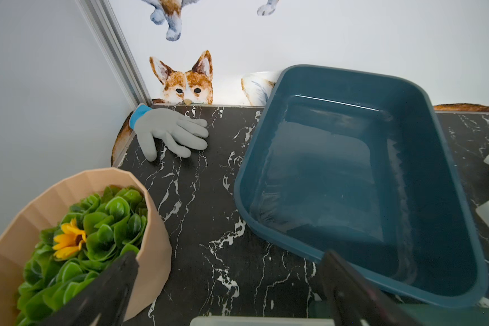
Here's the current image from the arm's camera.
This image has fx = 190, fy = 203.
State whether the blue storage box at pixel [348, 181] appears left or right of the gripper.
Should be right.
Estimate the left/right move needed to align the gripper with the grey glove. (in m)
Close to 0.141 m left.
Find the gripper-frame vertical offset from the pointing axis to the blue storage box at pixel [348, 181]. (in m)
Move 0.089 m down.
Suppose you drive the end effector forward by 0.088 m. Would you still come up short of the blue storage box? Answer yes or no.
Yes
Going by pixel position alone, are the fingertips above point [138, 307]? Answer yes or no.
Yes.
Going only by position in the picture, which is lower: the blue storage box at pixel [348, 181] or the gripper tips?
In the picture, the gripper tips appear lower than the blue storage box at pixel [348, 181].
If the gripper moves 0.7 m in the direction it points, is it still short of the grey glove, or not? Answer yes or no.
No
